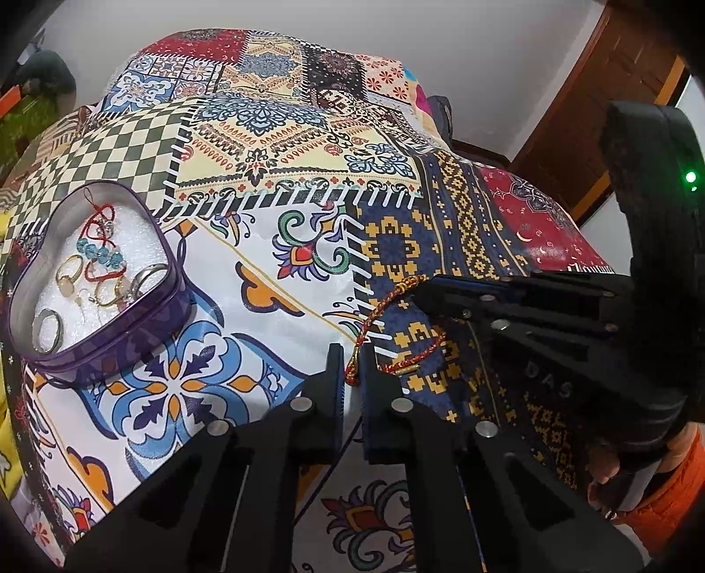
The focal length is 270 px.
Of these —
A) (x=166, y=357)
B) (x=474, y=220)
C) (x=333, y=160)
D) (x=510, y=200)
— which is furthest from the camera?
(x=510, y=200)

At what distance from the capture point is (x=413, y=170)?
0.186m

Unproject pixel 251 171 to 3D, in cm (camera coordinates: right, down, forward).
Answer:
(-6.4, -7.0, 15.0)

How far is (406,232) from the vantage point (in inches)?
6.84

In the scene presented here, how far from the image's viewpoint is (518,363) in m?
0.077

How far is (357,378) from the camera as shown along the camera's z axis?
11.9cm

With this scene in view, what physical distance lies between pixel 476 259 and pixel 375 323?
0.105 meters

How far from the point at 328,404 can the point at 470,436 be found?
46 mm

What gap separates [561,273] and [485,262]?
0.068m

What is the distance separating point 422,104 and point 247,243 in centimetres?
68.8

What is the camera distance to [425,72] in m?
1.138

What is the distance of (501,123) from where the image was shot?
1.507 metres

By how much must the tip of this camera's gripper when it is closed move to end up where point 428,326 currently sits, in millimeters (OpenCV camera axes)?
(43, -10, 19)

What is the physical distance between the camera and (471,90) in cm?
125.6

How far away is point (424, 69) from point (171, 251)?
1.633 metres

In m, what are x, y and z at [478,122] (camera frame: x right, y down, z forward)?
(0.870, -1.127, 1.501)

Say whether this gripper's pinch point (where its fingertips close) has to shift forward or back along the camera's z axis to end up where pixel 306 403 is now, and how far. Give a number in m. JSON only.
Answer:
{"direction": "back", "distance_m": 0.052}

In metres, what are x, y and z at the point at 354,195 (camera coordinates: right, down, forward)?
(0.000, -0.055, 0.162)

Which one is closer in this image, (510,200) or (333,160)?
(333,160)

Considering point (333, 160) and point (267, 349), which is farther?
point (333, 160)

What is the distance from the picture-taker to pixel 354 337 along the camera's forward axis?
0.435ft

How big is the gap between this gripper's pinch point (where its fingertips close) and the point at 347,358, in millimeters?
6

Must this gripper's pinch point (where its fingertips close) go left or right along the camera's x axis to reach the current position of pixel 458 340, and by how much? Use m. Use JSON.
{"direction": "right", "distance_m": 0.063}

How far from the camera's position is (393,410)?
0.254 ft

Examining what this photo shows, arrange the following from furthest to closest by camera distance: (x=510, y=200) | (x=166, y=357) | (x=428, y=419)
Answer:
1. (x=510, y=200)
2. (x=166, y=357)
3. (x=428, y=419)

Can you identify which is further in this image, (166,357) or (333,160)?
(333,160)

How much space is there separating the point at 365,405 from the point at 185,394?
0.240 feet
